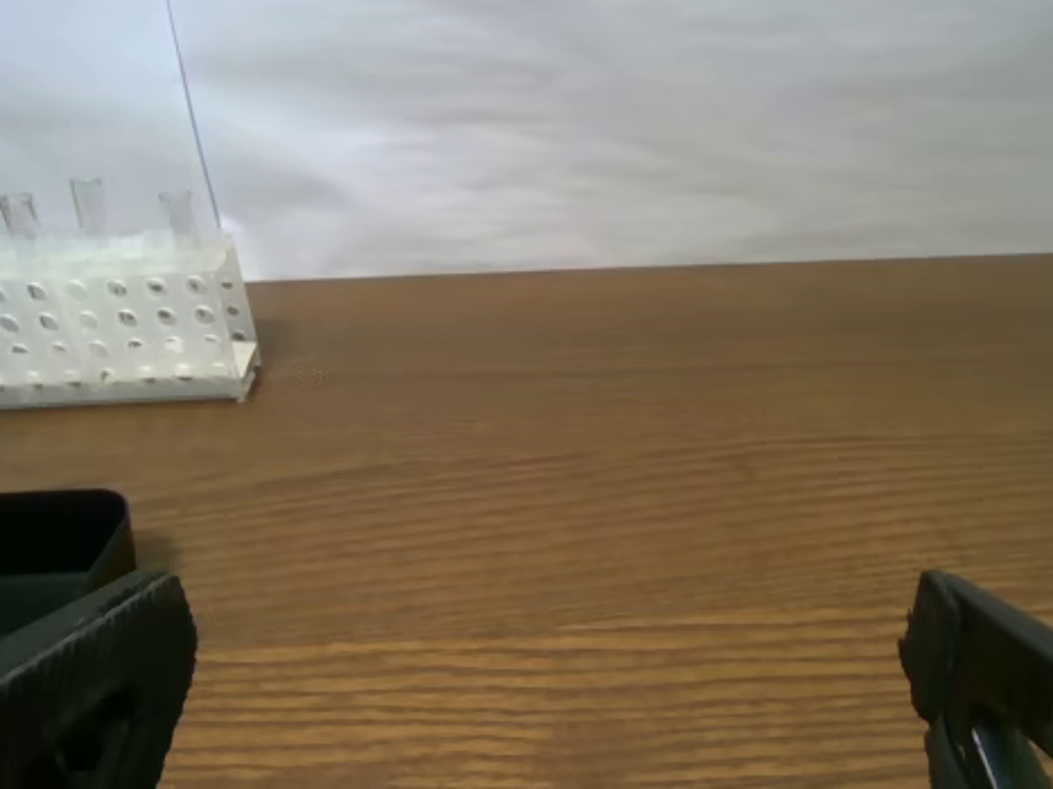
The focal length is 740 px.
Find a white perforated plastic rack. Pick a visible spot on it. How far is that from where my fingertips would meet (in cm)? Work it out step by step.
Where the fingertips would meet: pixel (553, 609), depth ≈ 9.8 cm
White perforated plastic rack: pixel (55, 322), depth ≈ 41.7 cm
Forward = object depth - fingertip depth = 41.7 - 9.8 = 31.9 cm
Right of the fingertips ≈ -28.2 cm
Down from the fingertips ≈ -6.8 cm
Total distance = √(forward² + right² + down²) = √(31.9² + (-28.2)² + (-6.8)²) = 43.1 cm
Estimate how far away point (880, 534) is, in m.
0.359
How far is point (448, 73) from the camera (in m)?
0.540
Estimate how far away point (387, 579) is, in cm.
33.3
